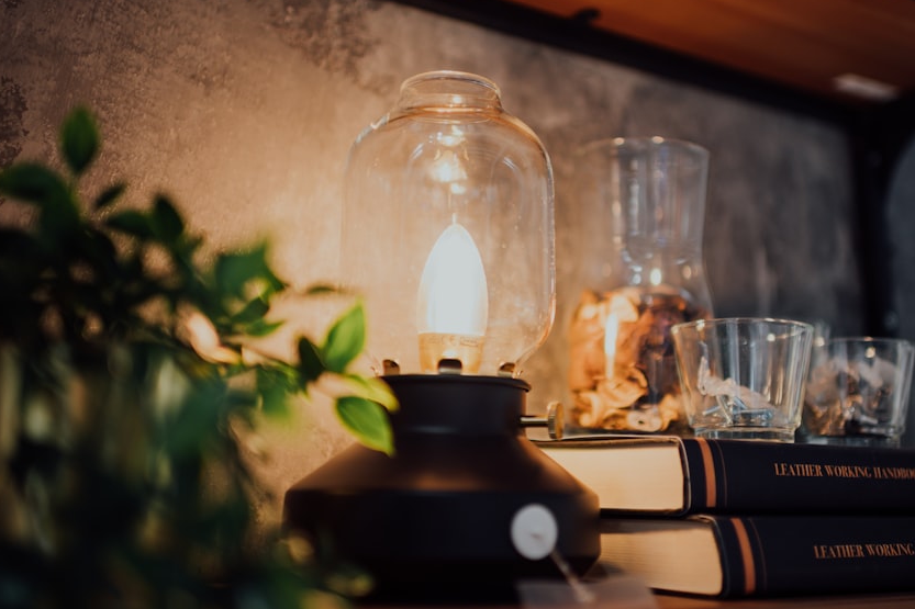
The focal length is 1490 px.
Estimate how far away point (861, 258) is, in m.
1.115
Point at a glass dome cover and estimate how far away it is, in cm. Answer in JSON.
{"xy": [450, 228], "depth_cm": 74.3}
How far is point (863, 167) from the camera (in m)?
1.121
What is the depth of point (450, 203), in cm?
79.3
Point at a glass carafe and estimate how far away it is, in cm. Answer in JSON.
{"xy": [636, 282], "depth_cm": 87.4}
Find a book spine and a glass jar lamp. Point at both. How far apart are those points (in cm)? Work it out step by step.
Book spine: at (873, 552), depth ≈ 71.8 cm
Glass jar lamp: at (450, 357), depth ≈ 72.4 cm
Offset across the image ≈ 22.5 cm
Depth offset = 72.4 - 71.8 = 0.6 cm
Total distance = sqrt(offset across the image^2 + depth offset^2) = sqrt(22.5^2 + 0.6^2) = 22.5 cm
